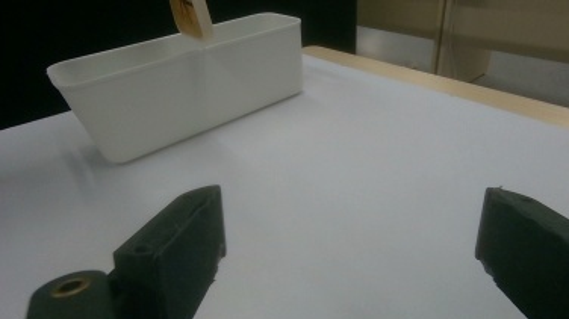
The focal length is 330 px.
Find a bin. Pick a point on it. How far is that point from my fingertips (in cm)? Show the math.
Where the fingertips would meet: pixel (346, 200), depth ≈ 11.2 cm
Bin: pixel (182, 83), depth ≈ 35.1 cm
Forward = object depth − fingertip depth = 35.1 − 11.2 = 23.9 cm
Right of the fingertips ≈ -15.6 cm
Down from the fingertips ≈ -11.1 cm
Total distance = √(forward² + right² + down²) = √(23.9² + (-15.6)² + (-11.1)²) = 30.6 cm
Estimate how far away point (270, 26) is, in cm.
45.4
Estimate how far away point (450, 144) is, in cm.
33.8
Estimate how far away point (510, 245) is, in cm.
8.5
